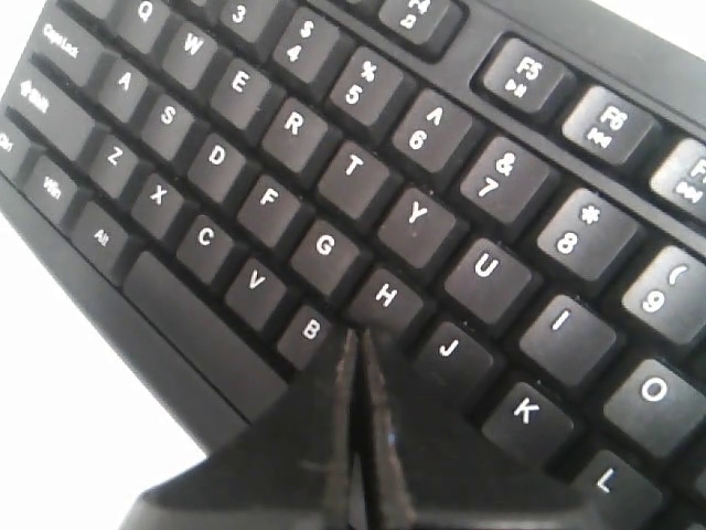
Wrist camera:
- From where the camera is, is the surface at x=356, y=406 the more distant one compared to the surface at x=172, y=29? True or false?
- false
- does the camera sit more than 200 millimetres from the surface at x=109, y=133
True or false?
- false
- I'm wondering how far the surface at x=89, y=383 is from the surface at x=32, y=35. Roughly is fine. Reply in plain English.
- In the real scene, the surface at x=32, y=35 and the surface at x=89, y=383 are separated by 114 millimetres, point to point.
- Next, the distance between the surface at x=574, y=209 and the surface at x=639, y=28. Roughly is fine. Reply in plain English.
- In the real scene, the surface at x=574, y=209 and the surface at x=639, y=28 are separated by 38 millimetres, point to point.
